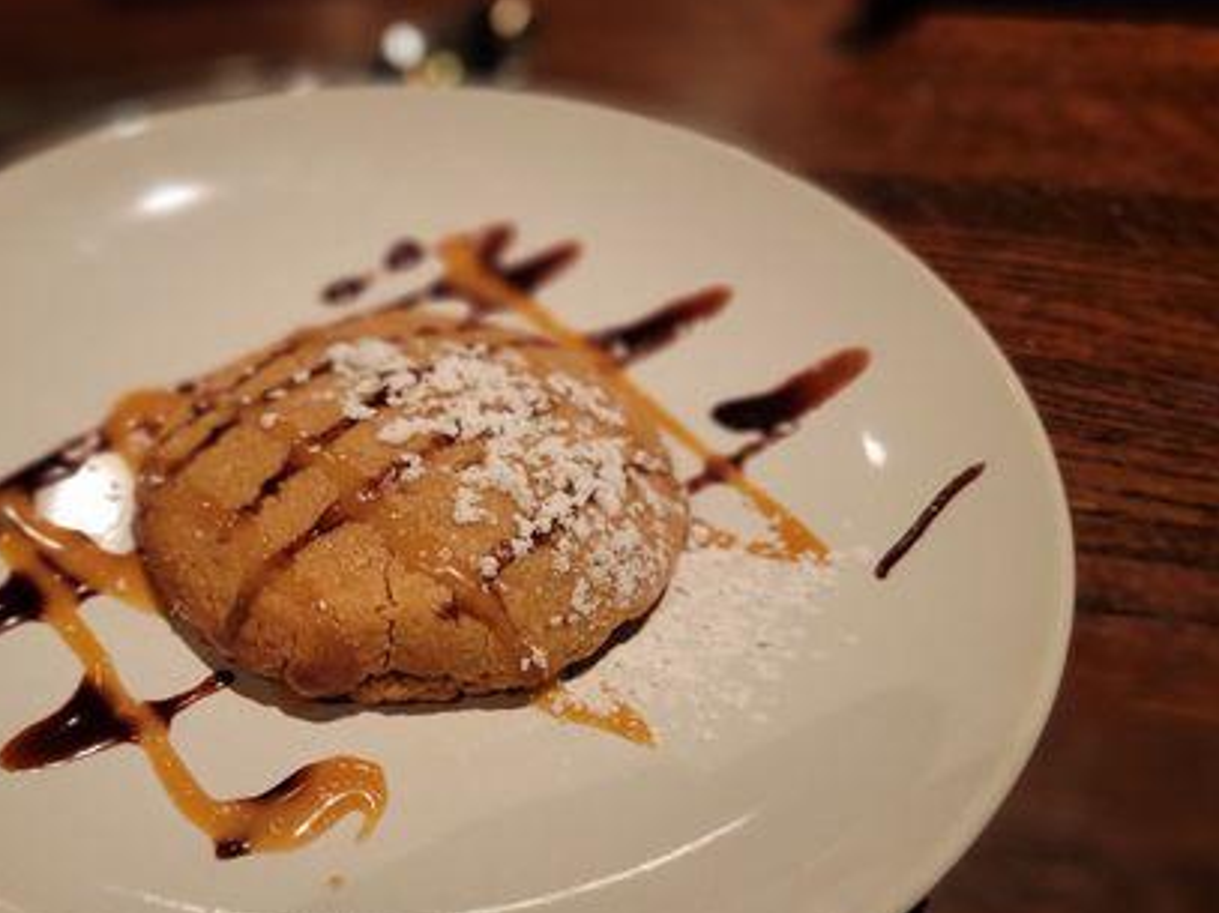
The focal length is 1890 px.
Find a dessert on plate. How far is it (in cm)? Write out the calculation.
Location: (411, 513)
Opposite edges: (136, 519), (687, 507)
Size in the image = sqrt((687 - 136)^2 + (519 - 507)^2) = 551 px
True size: about 10.1 cm
Depth = focal length * true size / size in the image = 1890 * 10.1 / 551 = 34.6 cm
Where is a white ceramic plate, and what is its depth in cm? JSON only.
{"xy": [489, 809], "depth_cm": 31.7}
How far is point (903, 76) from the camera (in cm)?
45.2
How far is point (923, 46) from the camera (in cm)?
46.0
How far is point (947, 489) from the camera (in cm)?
34.1
